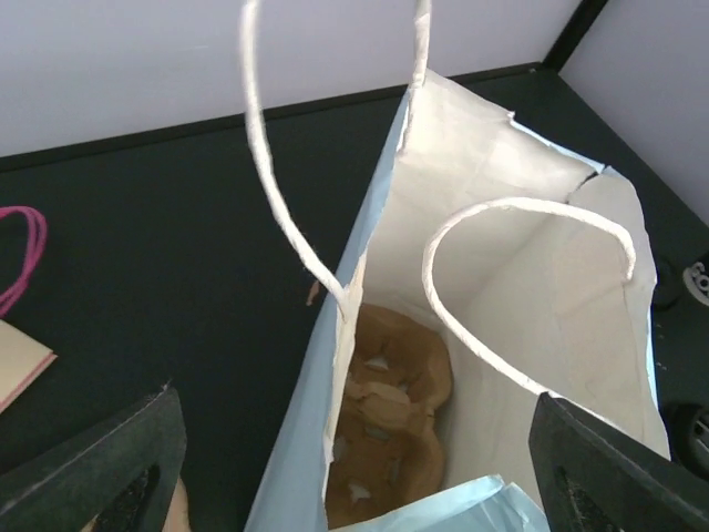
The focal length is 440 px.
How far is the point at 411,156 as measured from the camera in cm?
25.1

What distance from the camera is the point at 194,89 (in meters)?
0.50

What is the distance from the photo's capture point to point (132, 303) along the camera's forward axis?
1.299 ft

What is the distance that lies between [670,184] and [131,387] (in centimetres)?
82.0

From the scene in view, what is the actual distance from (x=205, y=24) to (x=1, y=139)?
0.24 meters

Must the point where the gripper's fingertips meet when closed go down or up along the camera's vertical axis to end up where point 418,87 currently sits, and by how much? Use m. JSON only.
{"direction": "up", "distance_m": 0.124}

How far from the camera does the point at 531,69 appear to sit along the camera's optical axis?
75.2 centimetres

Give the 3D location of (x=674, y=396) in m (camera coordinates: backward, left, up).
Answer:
(-0.467, -0.346, -0.139)

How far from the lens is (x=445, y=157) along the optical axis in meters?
0.25

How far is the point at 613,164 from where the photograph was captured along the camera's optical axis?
2.148 feet

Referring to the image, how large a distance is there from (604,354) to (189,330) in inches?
13.07

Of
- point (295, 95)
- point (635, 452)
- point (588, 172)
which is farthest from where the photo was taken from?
point (295, 95)

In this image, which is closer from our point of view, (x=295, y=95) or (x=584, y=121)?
(x=295, y=95)

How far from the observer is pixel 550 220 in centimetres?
25.7

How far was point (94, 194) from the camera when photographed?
446 millimetres

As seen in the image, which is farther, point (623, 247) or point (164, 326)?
point (164, 326)

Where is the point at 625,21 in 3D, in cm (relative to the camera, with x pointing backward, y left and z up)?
(-68.5, -43.0, 39.4)

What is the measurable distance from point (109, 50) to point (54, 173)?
0.14 m

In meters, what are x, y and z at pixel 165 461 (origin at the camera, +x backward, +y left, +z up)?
(-0.089, 0.039, -0.040)

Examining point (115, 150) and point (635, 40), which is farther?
point (635, 40)

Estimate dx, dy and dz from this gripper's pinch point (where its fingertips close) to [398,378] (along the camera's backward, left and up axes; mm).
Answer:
(-301, -38, -67)

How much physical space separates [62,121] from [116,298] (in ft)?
0.71

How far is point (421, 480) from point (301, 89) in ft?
1.61

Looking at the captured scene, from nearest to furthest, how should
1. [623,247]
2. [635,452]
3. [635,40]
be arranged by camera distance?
[635,452]
[623,247]
[635,40]

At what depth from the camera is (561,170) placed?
231 mm

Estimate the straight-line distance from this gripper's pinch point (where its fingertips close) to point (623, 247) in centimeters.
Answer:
15.6

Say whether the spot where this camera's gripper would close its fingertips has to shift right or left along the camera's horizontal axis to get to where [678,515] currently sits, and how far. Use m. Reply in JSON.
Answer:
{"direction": "right", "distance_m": 0.040}
